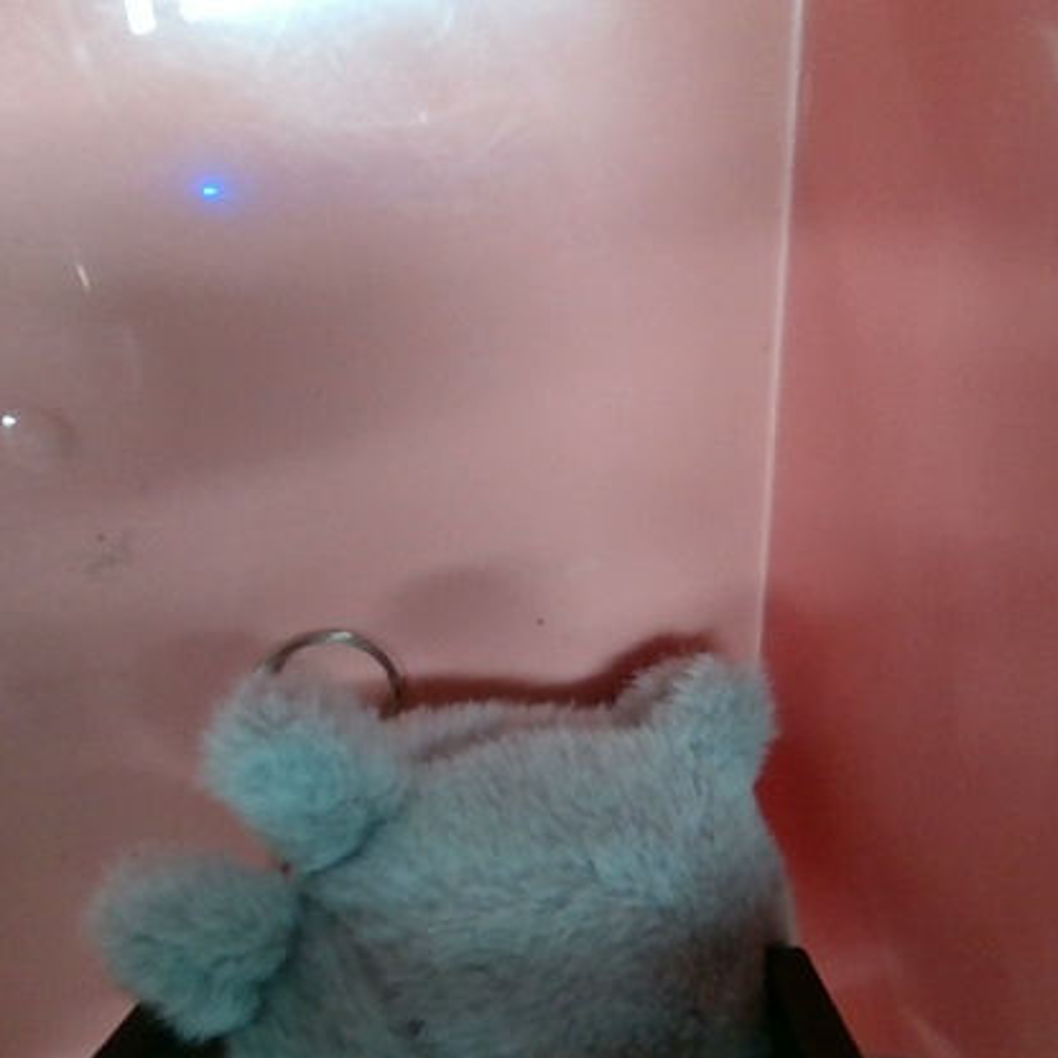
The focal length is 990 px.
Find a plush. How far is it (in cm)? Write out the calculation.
Location: (485, 1000)
Edges: (95, 939), (786, 939)
Size in the image = 786 − 95 = 691 px
Actual size ≈ 9.0 cm
Depth = focal length × actual size / size in the image = 990 × 9.0 / 691 = 12.9 cm
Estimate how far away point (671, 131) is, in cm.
13.2
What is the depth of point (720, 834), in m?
0.133
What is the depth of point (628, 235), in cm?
13.6
